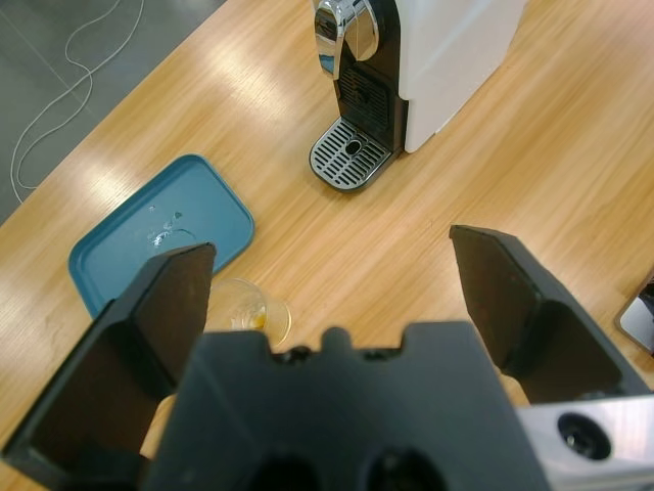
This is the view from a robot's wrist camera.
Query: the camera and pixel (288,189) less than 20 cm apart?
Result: No
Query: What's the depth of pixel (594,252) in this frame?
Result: 31.4 cm
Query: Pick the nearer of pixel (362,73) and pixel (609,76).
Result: Pixel (362,73)
